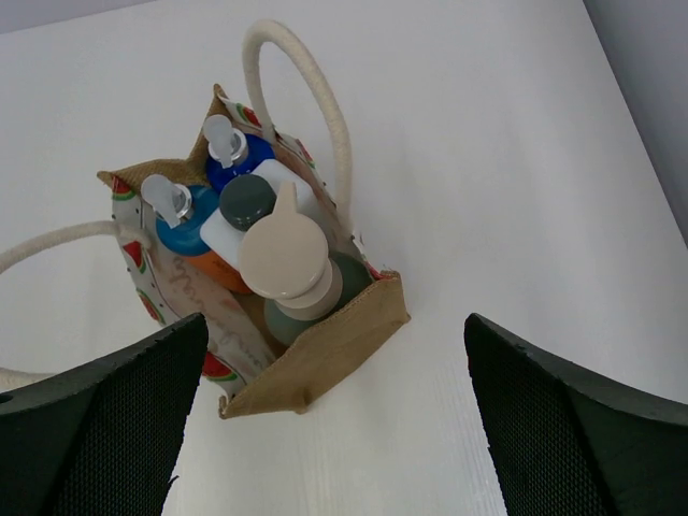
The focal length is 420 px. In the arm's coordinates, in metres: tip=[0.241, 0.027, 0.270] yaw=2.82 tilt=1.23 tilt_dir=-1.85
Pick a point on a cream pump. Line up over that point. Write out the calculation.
Cream pump: at (285, 258)
Spot straight below the gripper: (374, 379)
Error right in the picture ≈ -0.034 m
Error up in the picture ≈ 0.044 m
Picture right, in the arm's axes = (cos(yaw), sin(yaw)) = (cos(2.82), sin(2.82)) = (-0.949, 0.316)
Picture up, in the arm's axes = (-sin(yaw), cos(yaw)) = (-0.316, -0.949)
Move = error right × picture right + error up × picture up = -0.034 × (-0.949, 0.316) + 0.044 × (-0.316, -0.949) = (0.018, -0.052) m
Goal = tip + move = (0.241, 0.027) + (0.018, -0.052) = (0.259, -0.025) m
Distance to move = √(0.018² + (-0.052)²) = 0.055 m
Lined up already (within 0.02 m)? 0.055 ≥ 0.02, so no
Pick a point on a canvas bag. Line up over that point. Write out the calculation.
Canvas bag: at (321, 360)
Spot straight below the gripper: (374, 379)
Error right in the picture ≈ -0.032 m
Error up in the picture ≈ 0.005 m
Picture right, in the arm's axes = (cos(yaw), sin(yaw)) = (cos(2.82), sin(2.82)) = (-0.949, 0.316)
Picture up, in the arm's axes = (-sin(yaw), cos(yaw)) = (-0.316, -0.949)
Move = error right × picture right + error up × picture up = -0.032 × (-0.949, 0.316) + 0.005 × (-0.316, -0.949) = (0.029, -0.015) m
Goal = tip + move = (0.241, 0.027) + (0.029, -0.015) = (0.270, 0.012) m
Distance to move = √(0.029² + (-0.015)²) = 0.033 m
Lined up already (within 0.02 m)? 0.033 ≥ 0.02, so no
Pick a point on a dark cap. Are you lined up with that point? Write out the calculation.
Dark cap: at (249, 202)
Spot straight below the gripper: (374, 379)
Error right in the picture ≈ -0.064 m
Error up in the picture ≈ 0.091 m
Picture right, in the arm's axes = (cos(yaw), sin(yaw)) = (cos(2.82), sin(2.82)) = (-0.949, 0.316)
Picture up, in the arm's axes = (-sin(yaw), cos(yaw)) = (-0.316, -0.949)
Move = error right × picture right + error up × picture up = -0.064 × (-0.949, 0.316) + 0.091 × (-0.316, -0.949) = (0.032, -0.107) m
Goal = tip + move = (0.241, 0.027) + (0.032, -0.107) = (0.273, -0.080) m
Distance to move = √(0.032² + (-0.107)²) = 0.112 m
Lined up (within 0.02 m)? 0.112 ≥ 0.02, so no
